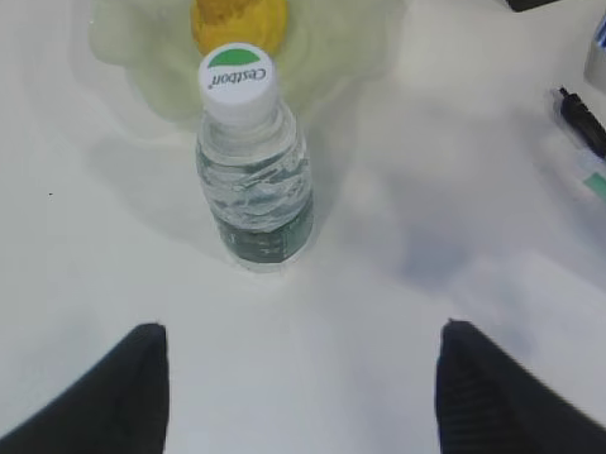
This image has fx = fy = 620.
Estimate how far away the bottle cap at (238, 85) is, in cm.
25.3
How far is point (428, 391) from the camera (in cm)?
36.5
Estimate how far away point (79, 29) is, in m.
0.490
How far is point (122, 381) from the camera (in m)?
0.093
